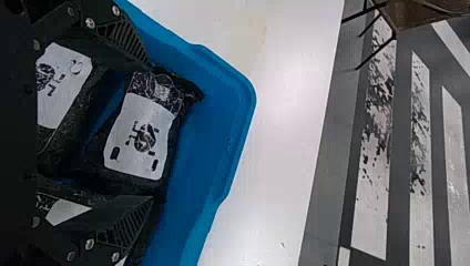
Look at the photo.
Operator: Does the white label located at (135, 149) measure wider than 8.7 cm across? (yes/no)
Robot: no
